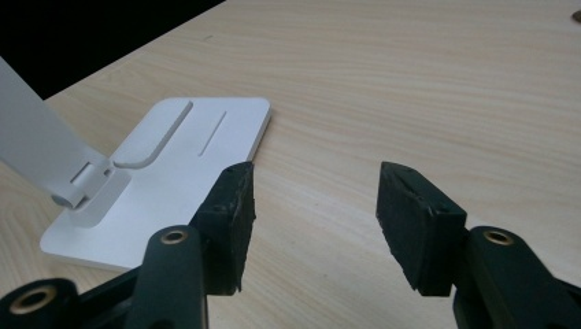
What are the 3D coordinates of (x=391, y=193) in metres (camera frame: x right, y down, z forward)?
(0.030, 0.009, 0.087)

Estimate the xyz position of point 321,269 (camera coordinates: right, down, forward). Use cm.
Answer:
(1.7, 5.7, 16.2)

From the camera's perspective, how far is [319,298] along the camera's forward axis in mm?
151

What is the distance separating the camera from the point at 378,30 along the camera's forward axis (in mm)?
353

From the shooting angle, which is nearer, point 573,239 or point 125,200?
point 573,239

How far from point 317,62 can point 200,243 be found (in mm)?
293

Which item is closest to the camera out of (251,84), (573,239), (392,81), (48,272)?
(573,239)

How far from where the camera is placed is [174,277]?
0.06 meters

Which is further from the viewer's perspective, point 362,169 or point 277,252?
point 362,169

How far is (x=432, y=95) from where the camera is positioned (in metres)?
0.25

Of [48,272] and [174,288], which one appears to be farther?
[48,272]

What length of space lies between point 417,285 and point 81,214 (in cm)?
21.8

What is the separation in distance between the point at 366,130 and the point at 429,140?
0.05 meters

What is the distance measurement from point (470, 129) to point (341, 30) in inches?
8.87

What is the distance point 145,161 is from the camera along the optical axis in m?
0.25

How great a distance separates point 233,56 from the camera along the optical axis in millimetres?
383

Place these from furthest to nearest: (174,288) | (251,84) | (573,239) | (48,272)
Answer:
1. (251,84)
2. (48,272)
3. (573,239)
4. (174,288)

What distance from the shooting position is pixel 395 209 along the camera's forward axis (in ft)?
0.28

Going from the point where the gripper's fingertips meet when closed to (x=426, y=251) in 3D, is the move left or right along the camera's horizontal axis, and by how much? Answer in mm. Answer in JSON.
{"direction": "right", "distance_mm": 24}

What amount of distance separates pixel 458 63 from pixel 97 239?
1.077ft

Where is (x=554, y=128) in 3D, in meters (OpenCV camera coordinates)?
(0.177, -0.024, 0.198)

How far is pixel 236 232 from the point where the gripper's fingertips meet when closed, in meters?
0.05

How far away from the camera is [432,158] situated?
20.1 cm

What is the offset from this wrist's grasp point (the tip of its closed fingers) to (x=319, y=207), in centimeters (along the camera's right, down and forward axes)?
(1.0, 2.1, 7.8)

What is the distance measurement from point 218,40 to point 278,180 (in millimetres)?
308

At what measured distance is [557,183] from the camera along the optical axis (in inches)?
6.69

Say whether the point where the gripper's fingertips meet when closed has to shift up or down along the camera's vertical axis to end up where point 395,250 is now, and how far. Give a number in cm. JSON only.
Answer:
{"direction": "down", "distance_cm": 1.8}
